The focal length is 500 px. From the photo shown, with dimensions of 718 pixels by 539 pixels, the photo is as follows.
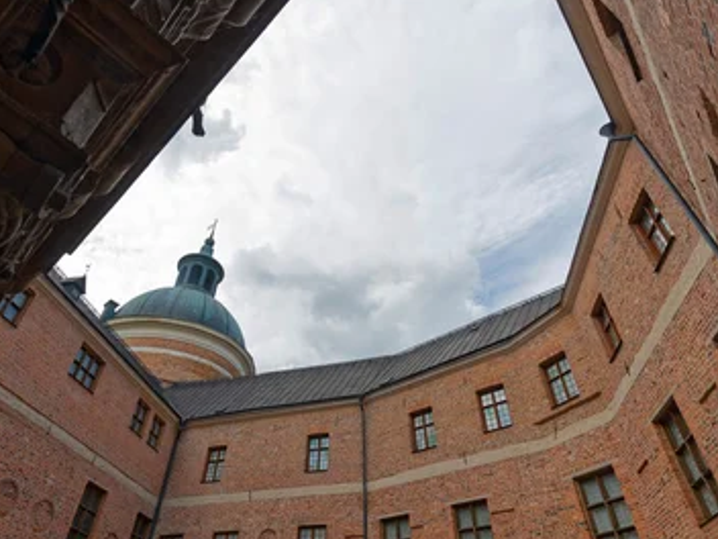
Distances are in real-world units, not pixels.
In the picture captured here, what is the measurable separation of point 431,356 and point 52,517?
12621mm

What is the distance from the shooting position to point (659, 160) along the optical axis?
368 inches

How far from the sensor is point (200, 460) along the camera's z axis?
1754 cm

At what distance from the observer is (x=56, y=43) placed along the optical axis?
94.2 inches

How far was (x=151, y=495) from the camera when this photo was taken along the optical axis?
16.4 meters

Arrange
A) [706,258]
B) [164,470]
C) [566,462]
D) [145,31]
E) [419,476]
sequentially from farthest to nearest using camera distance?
1. [164,470]
2. [419,476]
3. [566,462]
4. [706,258]
5. [145,31]

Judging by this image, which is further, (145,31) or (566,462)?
(566,462)

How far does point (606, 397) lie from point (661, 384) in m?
2.29

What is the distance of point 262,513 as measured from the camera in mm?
15569

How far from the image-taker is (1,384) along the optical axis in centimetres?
1126

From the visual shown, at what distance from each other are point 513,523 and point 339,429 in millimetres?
6558

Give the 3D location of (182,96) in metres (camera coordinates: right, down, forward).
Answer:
(-1.39, -1.32, 3.94)

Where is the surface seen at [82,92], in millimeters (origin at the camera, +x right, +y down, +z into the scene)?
(-1328, -831, 2377)

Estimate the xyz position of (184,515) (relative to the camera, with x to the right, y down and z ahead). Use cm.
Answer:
(-606, 851, 1617)

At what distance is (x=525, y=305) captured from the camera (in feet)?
56.0

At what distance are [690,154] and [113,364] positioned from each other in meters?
15.6

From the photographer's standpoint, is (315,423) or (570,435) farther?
(315,423)

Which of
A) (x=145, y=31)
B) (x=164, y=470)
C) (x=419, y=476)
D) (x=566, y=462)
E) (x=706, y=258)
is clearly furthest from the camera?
(x=164, y=470)

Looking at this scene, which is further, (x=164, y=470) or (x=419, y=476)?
(x=164, y=470)

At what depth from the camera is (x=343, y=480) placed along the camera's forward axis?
1564 centimetres

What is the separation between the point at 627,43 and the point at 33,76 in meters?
8.82

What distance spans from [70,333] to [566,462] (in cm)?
1366

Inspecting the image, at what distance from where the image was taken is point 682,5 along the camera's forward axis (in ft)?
17.5
